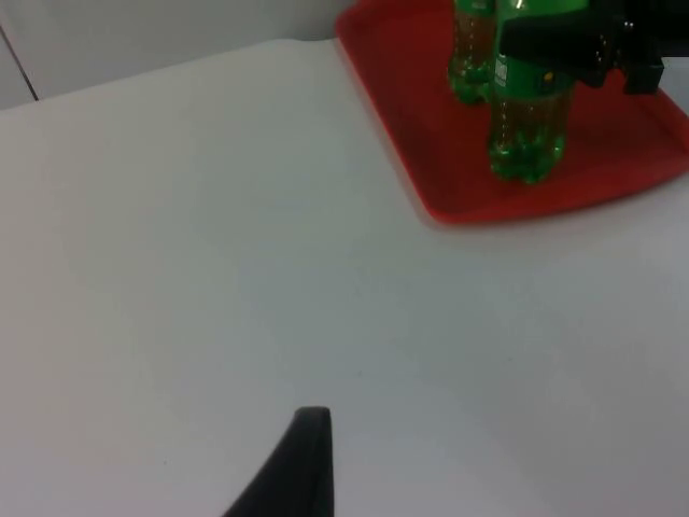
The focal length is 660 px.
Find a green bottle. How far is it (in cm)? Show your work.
Location: (532, 96)
Edge pixels: (494, 87), (571, 92)
Apparent size = sqrt((571 - 494)^2 + (92 - 87)^2) = 77 px
Actual size ≈ 5.8 cm
Distance = focal length * actual size / apparent size = 660 * 5.8 / 77 = 49.7 cm
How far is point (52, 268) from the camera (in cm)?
54.5
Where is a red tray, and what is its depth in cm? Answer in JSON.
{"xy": [628, 142], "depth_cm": 59.5}
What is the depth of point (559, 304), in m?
0.489
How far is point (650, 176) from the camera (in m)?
0.558
